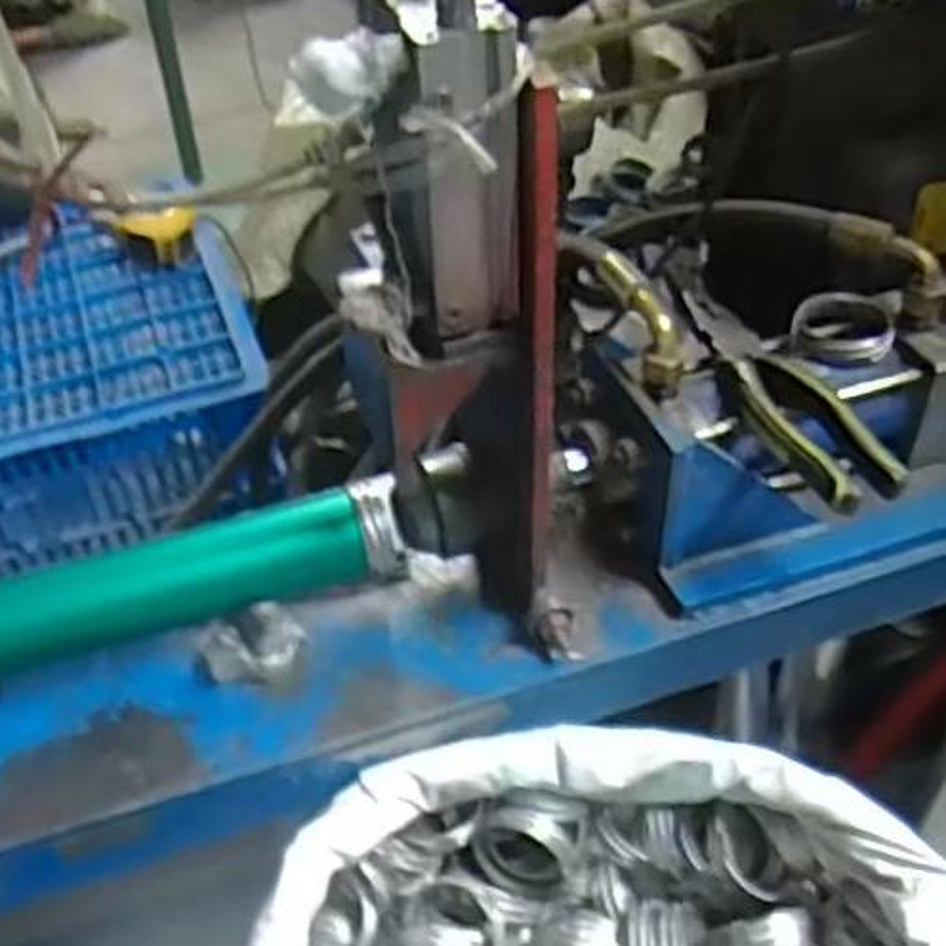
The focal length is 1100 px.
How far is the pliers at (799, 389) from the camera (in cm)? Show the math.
Edges: (670, 273), (892, 496)
True span parallel to the image plane ≈ 18.6 cm
Apparent span = √((892 − 670)² + (496 − 273)²) = 315 px
Distance from the camera = focal length × true span / apparent span = 1100 × 18.6 / 315 = 65.0 cm
